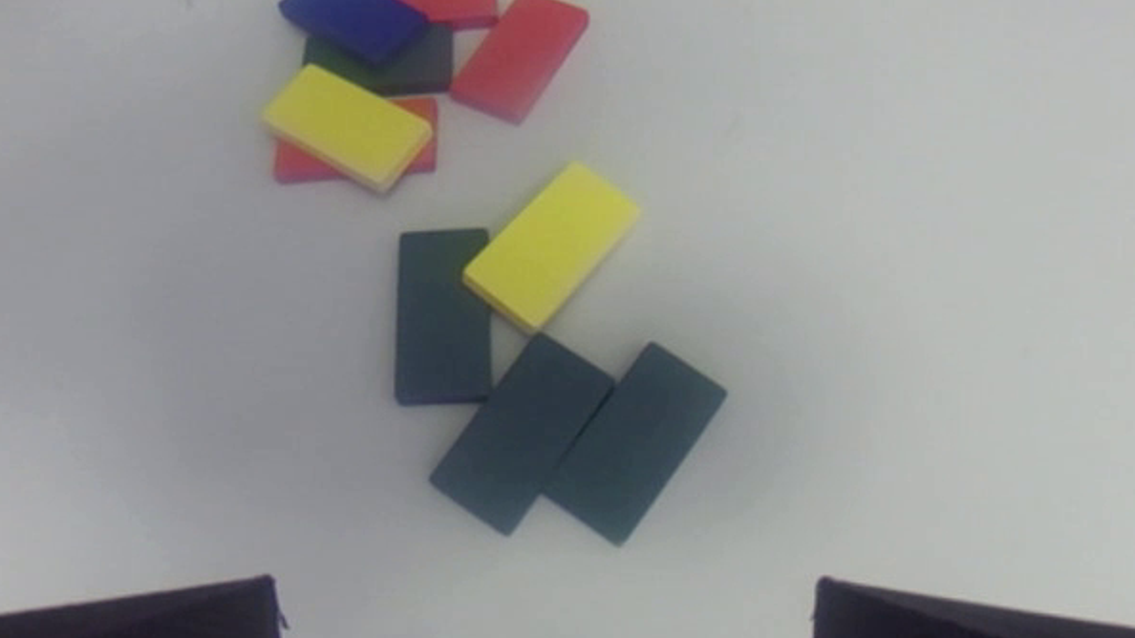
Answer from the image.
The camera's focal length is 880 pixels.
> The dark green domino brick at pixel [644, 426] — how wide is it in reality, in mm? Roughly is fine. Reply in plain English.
About 21 mm, judging by the image.
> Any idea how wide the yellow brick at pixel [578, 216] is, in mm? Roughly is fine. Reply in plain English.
22 mm or so.
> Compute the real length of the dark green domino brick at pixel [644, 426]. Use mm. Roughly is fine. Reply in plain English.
Around 41 mm long.
